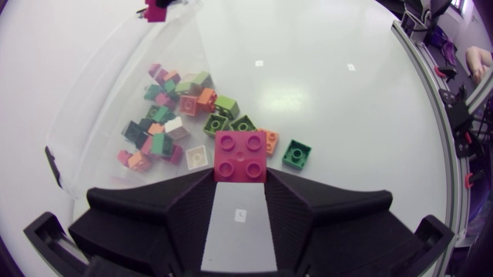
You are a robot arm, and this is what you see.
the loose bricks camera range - 229 mm
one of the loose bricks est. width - 33 mm
